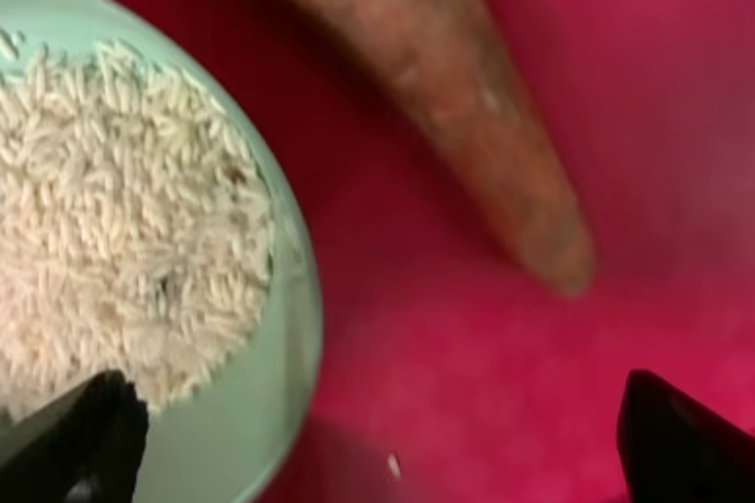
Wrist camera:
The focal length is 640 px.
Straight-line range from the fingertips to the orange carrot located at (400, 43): 2.4 inches.
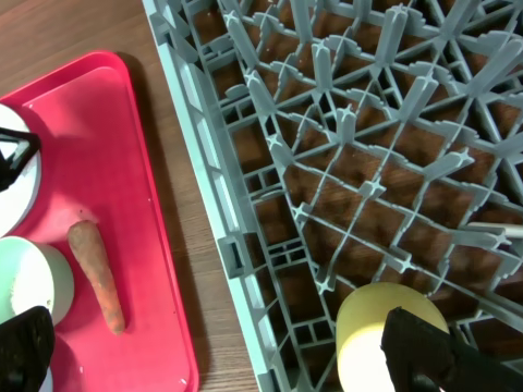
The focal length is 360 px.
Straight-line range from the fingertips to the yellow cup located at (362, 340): 5.3 inches.
